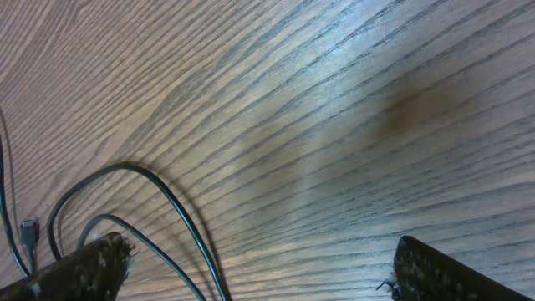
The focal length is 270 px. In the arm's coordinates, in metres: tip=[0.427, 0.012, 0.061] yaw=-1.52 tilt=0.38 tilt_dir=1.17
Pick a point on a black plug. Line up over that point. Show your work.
Black plug: at (30, 225)
Spot straight below the gripper: (305, 180)
Offset right in the picture ≈ -0.282 m
Offset up in the picture ≈ -0.089 m
Picture right, in the arm's axes = (cos(yaw), sin(yaw)) = (cos(-1.52), sin(-1.52)) = (0.051, -0.999)
Picture up, in the arm's axes = (-sin(yaw), cos(yaw)) = (0.999, 0.051)
Move = offset right · picture right + offset up · picture up = -0.282 · (0.051, -0.999) + (-0.089) · (0.999, 0.051) = (-0.103, 0.277) m
Goal = tip + move = (0.427, 0.012) + (-0.103, 0.277) = (0.324, 0.289) m
Length of the move = √((-0.103)² + 0.277²) = 0.296 m
Lined up to begin with (within 0.02 m)? 0.296 ≥ 0.02, so no
